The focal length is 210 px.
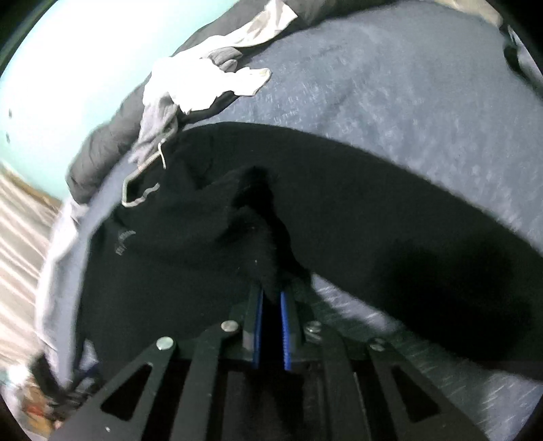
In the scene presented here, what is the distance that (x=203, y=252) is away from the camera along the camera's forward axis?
157 millimetres

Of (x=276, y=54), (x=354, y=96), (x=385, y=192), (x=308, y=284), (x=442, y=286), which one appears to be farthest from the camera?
(x=276, y=54)

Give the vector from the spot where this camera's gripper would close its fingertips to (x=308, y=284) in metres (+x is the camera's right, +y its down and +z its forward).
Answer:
(0.023, -0.004, 0.000)

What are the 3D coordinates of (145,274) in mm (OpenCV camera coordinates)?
(-140, 46, 201)

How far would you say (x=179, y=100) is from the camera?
0.41 m

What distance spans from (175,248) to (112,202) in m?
0.53

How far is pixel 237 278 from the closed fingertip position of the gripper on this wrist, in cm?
2.7

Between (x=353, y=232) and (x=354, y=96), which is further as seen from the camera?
(x=354, y=96)

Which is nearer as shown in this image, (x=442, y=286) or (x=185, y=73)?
(x=442, y=286)

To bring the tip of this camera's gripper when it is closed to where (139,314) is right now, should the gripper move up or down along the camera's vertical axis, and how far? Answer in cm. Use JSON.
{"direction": "down", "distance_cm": 5.2}

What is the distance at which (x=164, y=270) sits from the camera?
18.3 cm

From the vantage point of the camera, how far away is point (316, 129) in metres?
0.18

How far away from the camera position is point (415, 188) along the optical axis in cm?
10.1

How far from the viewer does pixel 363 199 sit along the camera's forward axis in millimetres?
114

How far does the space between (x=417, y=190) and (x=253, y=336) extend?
11.8 centimetres

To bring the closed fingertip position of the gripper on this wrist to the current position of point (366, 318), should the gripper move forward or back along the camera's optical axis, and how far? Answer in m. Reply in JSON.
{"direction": "back", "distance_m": 0.027}

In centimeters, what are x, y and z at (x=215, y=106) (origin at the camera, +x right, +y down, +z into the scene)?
(-10.8, -25.3, 34.9)

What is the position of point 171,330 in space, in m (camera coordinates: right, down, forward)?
(-0.085, 0.084, 0.151)

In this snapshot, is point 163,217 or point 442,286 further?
point 163,217

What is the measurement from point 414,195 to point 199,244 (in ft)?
0.51

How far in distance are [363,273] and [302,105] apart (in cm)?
20.6

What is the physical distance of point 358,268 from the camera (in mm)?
105

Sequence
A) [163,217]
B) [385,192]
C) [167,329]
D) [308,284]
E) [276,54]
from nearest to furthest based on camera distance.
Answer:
[385,192] → [308,284] → [167,329] → [163,217] → [276,54]

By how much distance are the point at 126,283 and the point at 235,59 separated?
60.3cm

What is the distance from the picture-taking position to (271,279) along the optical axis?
11.9cm

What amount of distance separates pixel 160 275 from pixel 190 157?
0.14 metres

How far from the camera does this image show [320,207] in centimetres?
12.4
